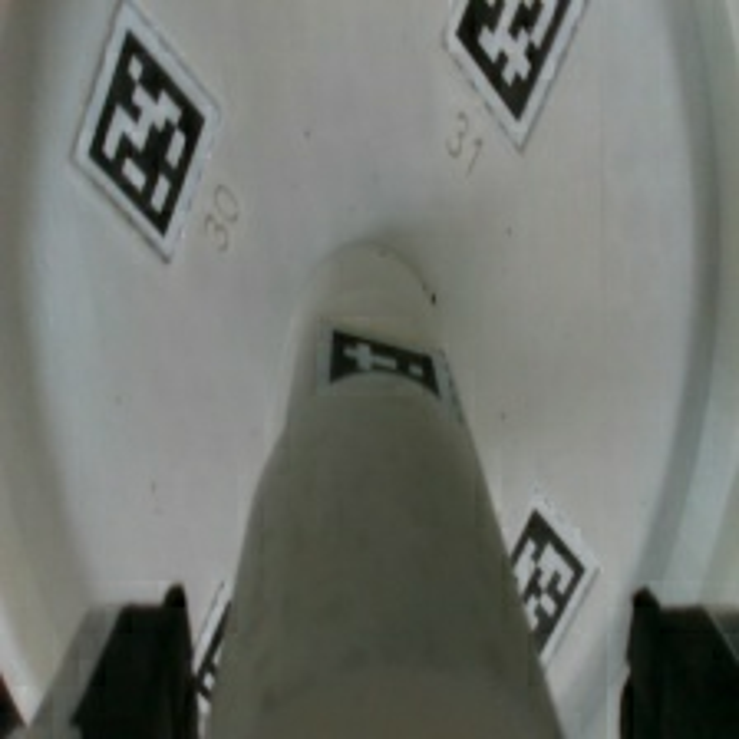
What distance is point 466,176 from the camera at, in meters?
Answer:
0.129m.
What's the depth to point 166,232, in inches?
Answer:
5.0in.
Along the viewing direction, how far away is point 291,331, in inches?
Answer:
5.2in.
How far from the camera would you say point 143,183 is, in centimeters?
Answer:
12.5cm.
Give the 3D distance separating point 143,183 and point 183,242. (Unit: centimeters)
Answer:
1.2cm.
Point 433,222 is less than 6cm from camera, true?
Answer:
No.
